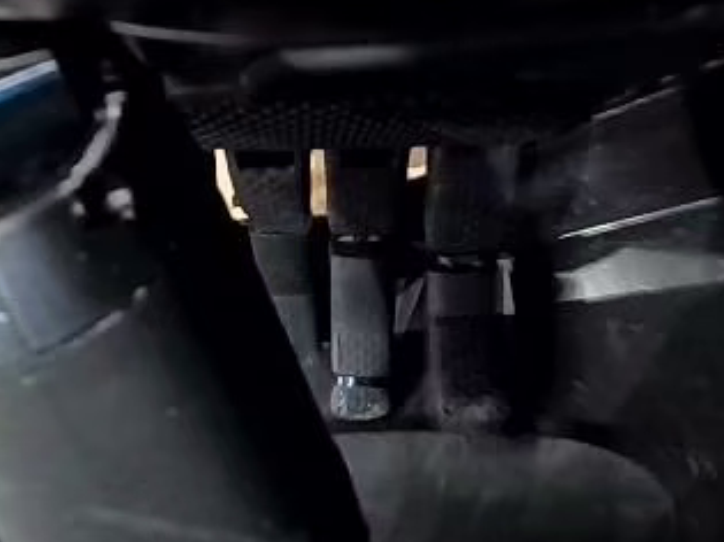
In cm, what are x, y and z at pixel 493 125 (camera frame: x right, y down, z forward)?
(1.5, -1.6, 8.2)

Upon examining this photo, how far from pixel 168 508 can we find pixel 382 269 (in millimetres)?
78

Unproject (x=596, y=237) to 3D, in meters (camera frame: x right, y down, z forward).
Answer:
(0.044, -0.006, 0.136)

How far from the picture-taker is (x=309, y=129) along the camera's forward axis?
0.08m

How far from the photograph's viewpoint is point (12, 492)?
52mm

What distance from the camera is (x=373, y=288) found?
0.13 m

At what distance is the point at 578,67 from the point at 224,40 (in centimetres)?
3.3

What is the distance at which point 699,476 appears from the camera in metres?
0.12

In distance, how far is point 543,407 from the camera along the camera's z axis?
0.443ft

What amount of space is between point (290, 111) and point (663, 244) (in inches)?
3.39

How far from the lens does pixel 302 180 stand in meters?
0.12

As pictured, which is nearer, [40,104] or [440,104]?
[40,104]

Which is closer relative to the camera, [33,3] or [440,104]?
[33,3]

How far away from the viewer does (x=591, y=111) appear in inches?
3.17

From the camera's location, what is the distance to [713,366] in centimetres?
12.6

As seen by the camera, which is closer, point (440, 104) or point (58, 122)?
point (58, 122)

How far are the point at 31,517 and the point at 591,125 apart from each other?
0.374ft

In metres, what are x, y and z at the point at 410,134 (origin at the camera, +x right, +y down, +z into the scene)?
(0.005, -0.016, 0.084)

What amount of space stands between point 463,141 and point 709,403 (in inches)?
2.80

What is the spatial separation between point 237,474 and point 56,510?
1.5 centimetres

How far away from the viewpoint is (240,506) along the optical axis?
0.190ft
